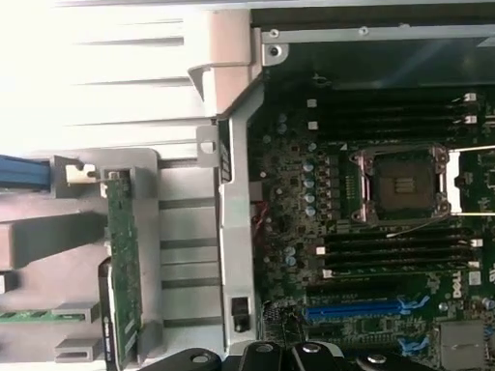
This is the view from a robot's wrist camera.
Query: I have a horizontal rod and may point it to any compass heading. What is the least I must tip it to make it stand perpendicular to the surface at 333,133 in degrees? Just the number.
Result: 83
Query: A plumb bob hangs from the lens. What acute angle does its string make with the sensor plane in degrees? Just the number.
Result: 88
